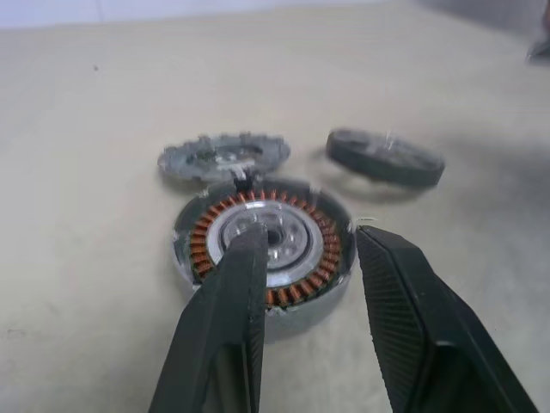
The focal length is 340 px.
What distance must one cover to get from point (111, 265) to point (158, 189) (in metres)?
0.058

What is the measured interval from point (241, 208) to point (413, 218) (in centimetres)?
10.2

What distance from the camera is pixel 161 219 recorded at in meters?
0.186

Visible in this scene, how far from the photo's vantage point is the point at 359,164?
0.203m

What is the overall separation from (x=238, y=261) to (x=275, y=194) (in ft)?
0.303

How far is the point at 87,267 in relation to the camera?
16.2 centimetres

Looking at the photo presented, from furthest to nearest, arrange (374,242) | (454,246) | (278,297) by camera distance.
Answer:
(454,246)
(278,297)
(374,242)

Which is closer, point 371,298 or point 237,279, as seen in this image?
point 237,279

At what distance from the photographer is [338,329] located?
5.77 inches

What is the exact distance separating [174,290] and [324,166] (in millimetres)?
132

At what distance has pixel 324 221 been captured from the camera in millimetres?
189

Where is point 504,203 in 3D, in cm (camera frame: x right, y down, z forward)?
(14.4, -0.5, 21.2)

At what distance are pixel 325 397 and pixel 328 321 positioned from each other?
0.102 feet

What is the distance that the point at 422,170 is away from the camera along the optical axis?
197 mm

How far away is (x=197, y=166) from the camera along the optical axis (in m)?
0.206

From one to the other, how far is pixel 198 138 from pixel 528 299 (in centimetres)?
21.0

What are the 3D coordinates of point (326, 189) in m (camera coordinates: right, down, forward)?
(0.032, -0.014, 0.216)

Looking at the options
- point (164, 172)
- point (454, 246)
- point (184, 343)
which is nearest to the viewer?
point (184, 343)

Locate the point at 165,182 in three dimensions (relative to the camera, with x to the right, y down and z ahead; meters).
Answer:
(-0.069, -0.018, 0.211)

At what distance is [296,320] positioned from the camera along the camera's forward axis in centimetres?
14.0

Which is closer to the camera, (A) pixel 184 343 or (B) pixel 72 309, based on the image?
(A) pixel 184 343

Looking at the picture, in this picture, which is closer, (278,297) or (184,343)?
(184,343)

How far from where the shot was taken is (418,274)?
7.1 cm
